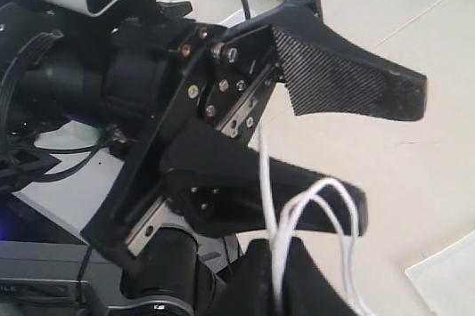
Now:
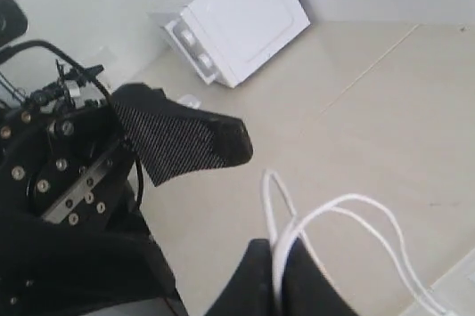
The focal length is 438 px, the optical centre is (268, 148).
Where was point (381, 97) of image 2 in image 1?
[459, 27]
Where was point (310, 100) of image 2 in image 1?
[377, 24]
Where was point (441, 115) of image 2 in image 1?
out of view
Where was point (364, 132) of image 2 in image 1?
[434, 62]
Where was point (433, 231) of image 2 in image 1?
out of view
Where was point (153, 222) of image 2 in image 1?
hidden
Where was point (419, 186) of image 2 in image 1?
out of view
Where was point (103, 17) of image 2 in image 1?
out of view
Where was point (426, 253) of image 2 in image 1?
out of view
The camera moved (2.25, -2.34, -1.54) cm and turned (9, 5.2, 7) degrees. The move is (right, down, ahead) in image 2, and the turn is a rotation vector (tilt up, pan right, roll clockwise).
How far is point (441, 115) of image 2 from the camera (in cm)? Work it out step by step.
In image 1: out of view, so can't triangulate
Estimated depth ≈ 71.1 cm
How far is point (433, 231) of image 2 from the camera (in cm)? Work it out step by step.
In image 1: out of view, so can't triangulate
Estimated depth ≈ 55.5 cm
